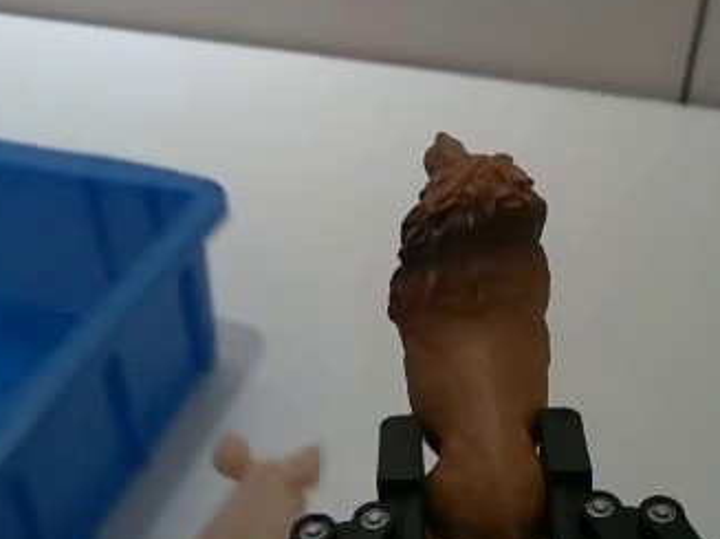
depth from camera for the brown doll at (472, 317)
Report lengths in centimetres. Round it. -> 17 centimetres
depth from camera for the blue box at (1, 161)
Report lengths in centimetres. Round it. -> 33 centimetres
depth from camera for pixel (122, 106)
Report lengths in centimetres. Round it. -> 52 centimetres
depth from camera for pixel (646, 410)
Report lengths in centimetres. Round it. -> 32 centimetres
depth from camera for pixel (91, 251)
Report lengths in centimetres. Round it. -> 34 centimetres
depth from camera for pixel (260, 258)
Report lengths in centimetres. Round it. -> 40 centimetres
